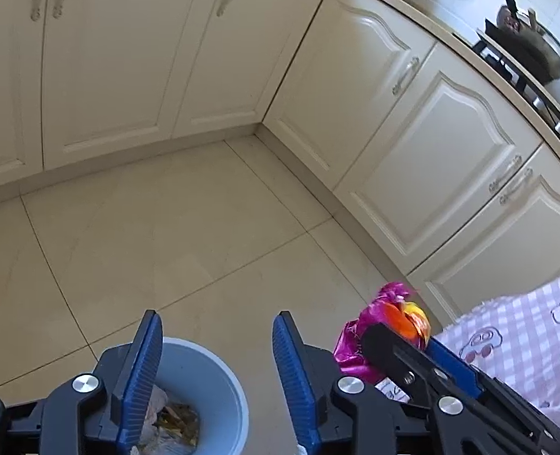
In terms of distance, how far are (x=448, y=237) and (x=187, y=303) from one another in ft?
2.647

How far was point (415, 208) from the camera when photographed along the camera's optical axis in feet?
3.460

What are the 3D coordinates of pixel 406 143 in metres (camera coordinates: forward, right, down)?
(1.001, 0.401, -0.258)

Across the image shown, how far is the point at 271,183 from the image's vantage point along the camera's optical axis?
1261mm

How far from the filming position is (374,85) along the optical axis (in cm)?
100.1

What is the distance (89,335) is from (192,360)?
31.8cm

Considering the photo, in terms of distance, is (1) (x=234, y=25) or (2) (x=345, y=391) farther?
(1) (x=234, y=25)

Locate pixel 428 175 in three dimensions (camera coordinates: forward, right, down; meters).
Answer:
(0.991, 0.464, -0.159)

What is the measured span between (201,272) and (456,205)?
781mm

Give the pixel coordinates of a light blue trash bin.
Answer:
(216, 383)

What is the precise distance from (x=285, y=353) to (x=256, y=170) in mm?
1198

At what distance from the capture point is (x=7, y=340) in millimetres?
547

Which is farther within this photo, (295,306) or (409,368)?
(295,306)

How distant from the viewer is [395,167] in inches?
41.65

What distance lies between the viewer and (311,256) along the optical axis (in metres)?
1.122

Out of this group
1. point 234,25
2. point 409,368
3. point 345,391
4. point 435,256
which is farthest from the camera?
point 435,256

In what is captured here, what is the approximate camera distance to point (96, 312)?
0.697 metres

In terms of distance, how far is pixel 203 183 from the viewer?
1.106m
